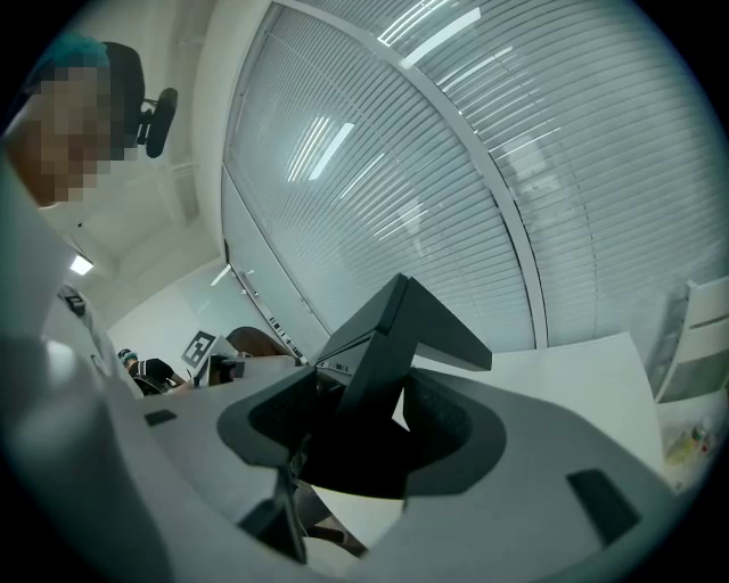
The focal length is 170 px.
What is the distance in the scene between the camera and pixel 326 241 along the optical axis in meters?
0.68

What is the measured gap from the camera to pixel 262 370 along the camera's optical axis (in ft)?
0.51

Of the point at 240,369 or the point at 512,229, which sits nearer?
the point at 240,369

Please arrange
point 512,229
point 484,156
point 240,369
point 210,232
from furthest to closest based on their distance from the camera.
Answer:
point 210,232
point 512,229
point 484,156
point 240,369

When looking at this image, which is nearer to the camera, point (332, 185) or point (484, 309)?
point (484, 309)

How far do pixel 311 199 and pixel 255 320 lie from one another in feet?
8.61

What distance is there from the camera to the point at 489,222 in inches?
12.98

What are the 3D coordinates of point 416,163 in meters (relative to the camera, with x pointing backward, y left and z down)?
(-0.351, -0.122, -0.299)

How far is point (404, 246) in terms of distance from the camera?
0.49 m

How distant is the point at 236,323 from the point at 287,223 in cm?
247.9

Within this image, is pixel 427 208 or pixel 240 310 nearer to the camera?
pixel 427 208

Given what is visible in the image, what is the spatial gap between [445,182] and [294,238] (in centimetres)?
70.2

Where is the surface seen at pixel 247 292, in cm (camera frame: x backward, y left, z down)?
(-248.4, 190.8, 6.3)

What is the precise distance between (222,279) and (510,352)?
336.9 cm

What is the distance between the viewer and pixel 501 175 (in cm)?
24.6

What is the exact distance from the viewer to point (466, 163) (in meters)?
0.29

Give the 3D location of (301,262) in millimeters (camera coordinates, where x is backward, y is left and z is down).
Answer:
(-870, 336, -136)

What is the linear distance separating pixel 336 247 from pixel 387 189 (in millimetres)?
311

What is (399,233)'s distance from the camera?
483mm

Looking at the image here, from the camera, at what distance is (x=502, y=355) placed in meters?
0.41

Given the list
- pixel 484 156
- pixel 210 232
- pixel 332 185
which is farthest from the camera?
pixel 210 232

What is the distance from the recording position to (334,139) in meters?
0.42

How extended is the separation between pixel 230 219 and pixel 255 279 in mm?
626
